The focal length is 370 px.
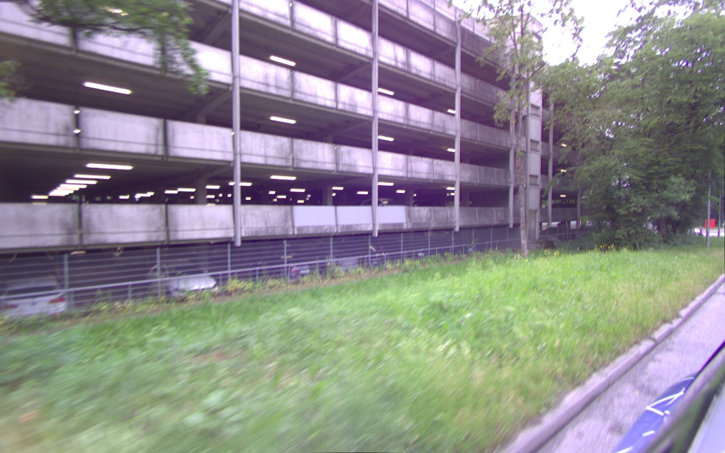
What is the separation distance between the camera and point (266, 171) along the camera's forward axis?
17.5m

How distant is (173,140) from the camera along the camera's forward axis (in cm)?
1304

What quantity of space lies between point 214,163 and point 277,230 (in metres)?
3.62

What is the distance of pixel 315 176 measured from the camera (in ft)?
64.0

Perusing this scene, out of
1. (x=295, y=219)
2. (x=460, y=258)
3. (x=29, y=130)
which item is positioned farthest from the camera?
(x=460, y=258)

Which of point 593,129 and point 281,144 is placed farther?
point 593,129

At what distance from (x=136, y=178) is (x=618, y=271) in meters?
22.7

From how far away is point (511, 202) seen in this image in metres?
29.5

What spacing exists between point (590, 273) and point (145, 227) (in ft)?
43.2

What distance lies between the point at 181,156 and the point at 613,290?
1311 cm

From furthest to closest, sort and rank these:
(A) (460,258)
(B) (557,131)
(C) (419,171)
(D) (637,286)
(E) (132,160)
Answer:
(B) (557,131), (A) (460,258), (C) (419,171), (E) (132,160), (D) (637,286)

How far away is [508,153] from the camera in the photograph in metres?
32.1

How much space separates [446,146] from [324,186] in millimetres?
11568

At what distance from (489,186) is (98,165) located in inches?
961

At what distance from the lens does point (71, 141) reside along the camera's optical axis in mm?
11221

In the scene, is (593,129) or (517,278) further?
(593,129)

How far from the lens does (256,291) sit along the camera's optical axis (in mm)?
14984

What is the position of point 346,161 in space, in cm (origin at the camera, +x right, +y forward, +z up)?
(-55, 1820, 284)

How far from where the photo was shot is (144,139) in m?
12.5

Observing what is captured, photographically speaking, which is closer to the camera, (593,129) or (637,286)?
(637,286)

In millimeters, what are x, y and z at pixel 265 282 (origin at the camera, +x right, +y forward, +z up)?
(-3799, 15488, -2394)

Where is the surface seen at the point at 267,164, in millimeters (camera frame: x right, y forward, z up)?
(-3715, 15403, 2277)

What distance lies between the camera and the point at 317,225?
1718 cm
